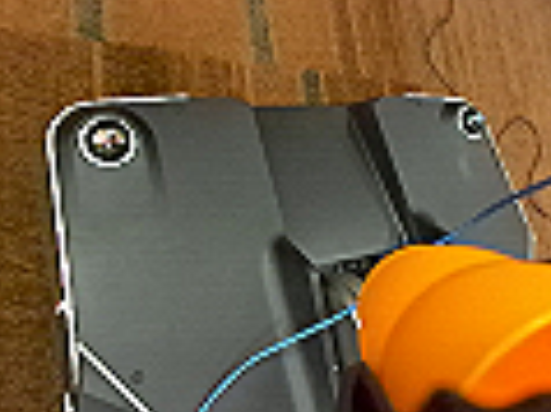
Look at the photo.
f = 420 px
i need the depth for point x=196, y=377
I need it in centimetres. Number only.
40.7
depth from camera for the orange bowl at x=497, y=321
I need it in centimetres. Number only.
13.5
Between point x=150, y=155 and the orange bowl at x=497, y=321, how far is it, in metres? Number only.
0.399
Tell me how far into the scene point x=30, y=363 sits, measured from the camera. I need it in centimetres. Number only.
62.0
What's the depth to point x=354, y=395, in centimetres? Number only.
12.2
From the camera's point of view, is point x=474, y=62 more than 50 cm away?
yes
